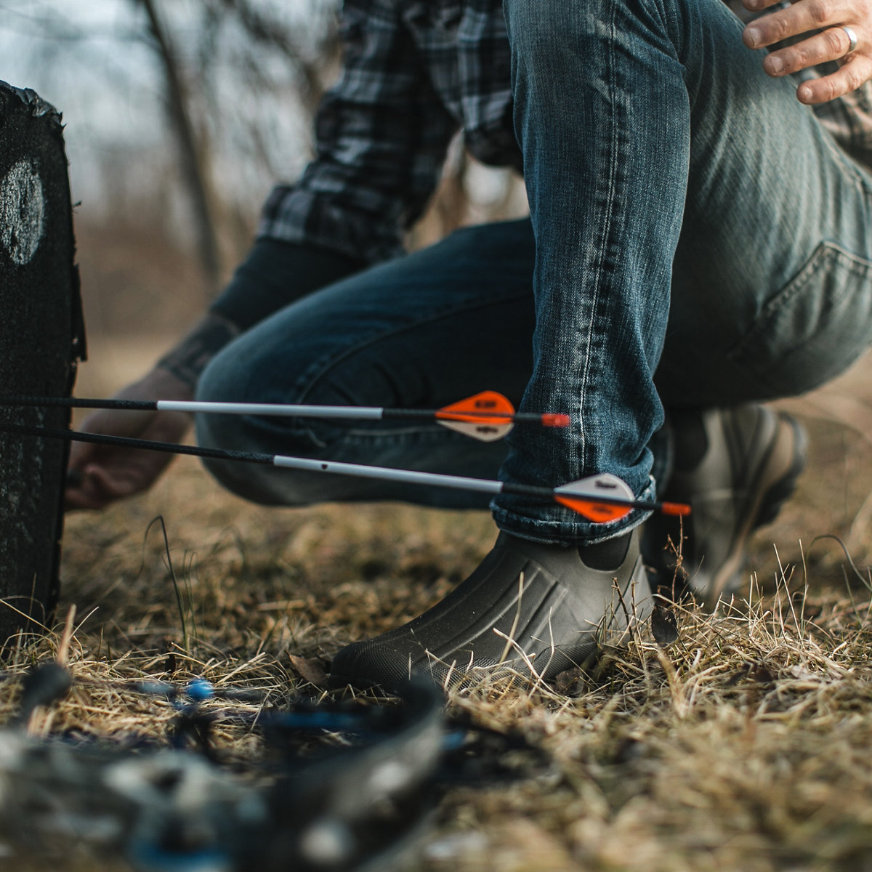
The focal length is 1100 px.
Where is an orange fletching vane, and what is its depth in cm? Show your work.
Location: (478, 407)
Opposite edges: (436, 413), (514, 406)
Size in pixels = sqrt((514 - 436)**2 + (413 - 406)**2) = 78 px
True size ~ 5.3 cm
Depth = focal length * true size / size in pixels = 1100 * 5.3 / 78 = 74.7 cm
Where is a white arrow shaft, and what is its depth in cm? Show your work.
Location: (389, 474)
Opposite edges: (273, 459), (501, 487)
Size in pixels = sqrt((501 - 273)**2 + (487 - 459)**2) = 230 px
True size ~ 15.0 cm
Depth = focal length * true size / size in pixels = 1100 * 15.0 / 230 = 71.7 cm
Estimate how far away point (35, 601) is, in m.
0.847
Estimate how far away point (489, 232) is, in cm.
106.5
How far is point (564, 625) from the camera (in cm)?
75.5
